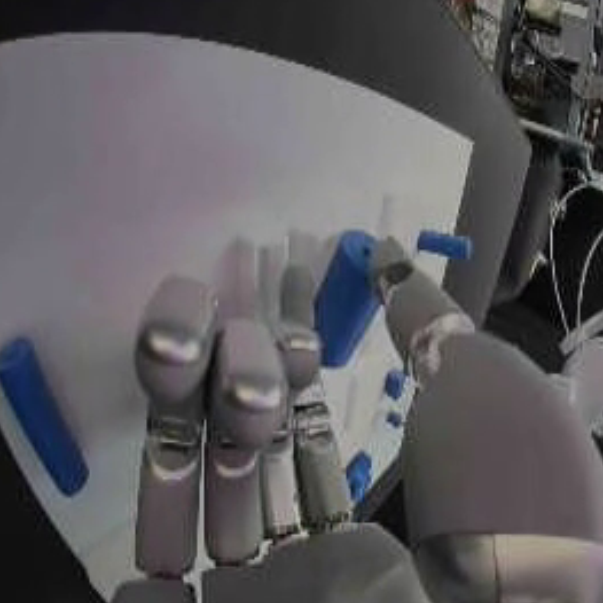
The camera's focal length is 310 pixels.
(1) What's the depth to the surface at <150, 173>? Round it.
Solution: About 10 cm.
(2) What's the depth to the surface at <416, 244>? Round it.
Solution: About 25 cm.
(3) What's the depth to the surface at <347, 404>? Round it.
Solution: About 26 cm.
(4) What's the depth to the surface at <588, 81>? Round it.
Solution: About 73 cm.
